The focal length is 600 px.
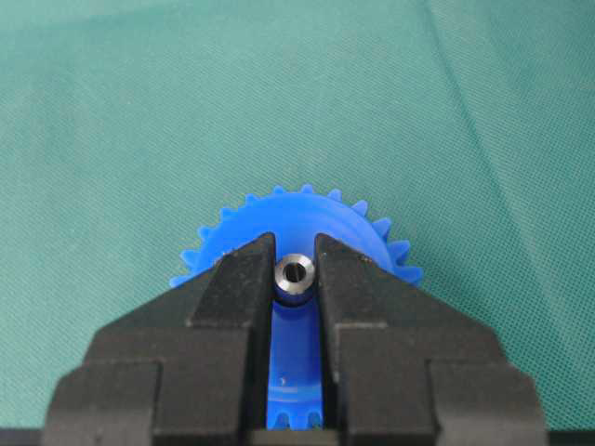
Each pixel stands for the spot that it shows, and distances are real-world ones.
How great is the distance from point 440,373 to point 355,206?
113mm

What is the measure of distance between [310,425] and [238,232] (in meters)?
0.059

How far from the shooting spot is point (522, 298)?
0.207 meters

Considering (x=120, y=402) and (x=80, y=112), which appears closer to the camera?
(x=120, y=402)

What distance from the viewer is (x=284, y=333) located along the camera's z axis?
0.525ft

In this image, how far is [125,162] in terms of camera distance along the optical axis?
0.239 metres

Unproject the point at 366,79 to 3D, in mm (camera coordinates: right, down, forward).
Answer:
(30, -63, 248)

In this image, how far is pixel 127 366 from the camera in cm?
8.3

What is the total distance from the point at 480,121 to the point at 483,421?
0.586 ft

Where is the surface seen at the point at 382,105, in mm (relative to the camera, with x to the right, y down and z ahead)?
(36, -51, 243)

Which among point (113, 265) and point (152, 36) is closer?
point (113, 265)

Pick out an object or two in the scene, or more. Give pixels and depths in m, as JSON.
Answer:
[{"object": "medium gear", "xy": [307, 217], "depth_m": 0.176}]

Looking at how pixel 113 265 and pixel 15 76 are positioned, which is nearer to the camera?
pixel 113 265

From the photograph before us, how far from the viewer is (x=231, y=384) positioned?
0.084m

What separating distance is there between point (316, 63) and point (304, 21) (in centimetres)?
2.4

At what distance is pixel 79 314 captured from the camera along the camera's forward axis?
215mm

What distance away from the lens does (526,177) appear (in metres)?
0.226

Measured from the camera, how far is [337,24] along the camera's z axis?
0.261 metres
